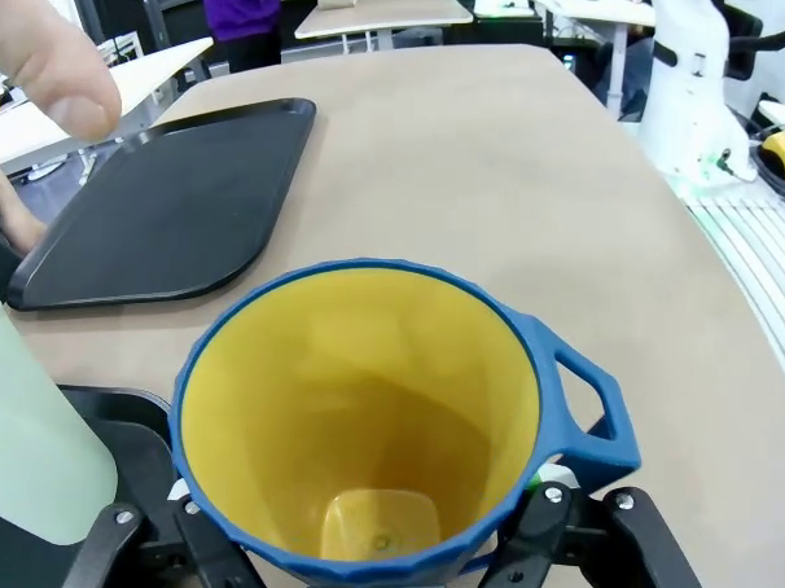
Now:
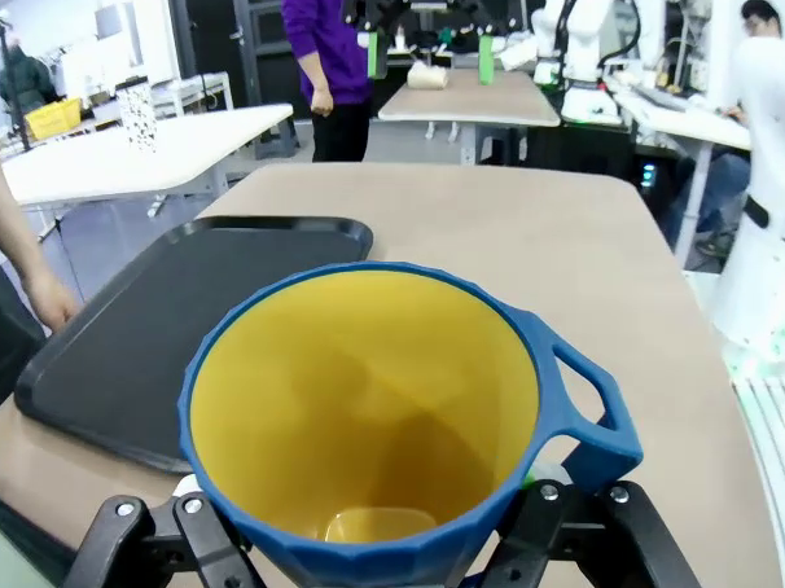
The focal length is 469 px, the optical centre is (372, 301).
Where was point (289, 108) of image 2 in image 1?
[207, 40]
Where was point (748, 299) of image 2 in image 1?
[670, 132]
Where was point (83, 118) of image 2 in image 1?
[1, 103]
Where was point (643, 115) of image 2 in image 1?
[555, 5]
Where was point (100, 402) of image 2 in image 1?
[92, 277]
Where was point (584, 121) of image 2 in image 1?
[497, 15]
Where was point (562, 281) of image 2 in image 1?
[493, 115]
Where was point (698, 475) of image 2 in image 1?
[646, 232]
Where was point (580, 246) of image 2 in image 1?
[505, 92]
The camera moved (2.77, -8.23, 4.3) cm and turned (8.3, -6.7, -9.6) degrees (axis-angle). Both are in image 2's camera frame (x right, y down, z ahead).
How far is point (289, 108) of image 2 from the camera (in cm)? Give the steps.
In image 1: (207, 40)
Lens distortion: too large to triangulate
Depth by eye ~ 122.4 cm
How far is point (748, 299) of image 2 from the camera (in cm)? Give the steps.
In image 1: (670, 132)
Lens distortion: too large to triangulate
Depth by eye ~ 46.2 cm
